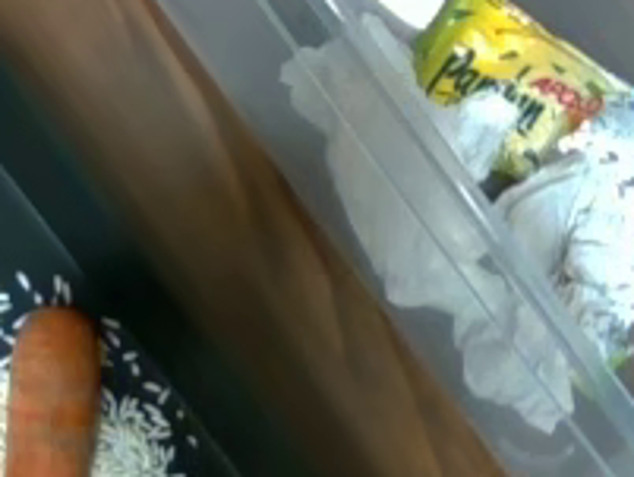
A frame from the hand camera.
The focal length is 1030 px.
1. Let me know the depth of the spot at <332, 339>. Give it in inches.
14.7 in.
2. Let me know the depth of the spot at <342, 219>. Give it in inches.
14.2 in.
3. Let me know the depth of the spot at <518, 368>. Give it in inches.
13.0 in.
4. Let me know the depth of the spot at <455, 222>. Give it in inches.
11.9 in.
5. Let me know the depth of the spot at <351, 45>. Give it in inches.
11.2 in.
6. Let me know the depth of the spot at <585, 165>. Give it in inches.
14.9 in.
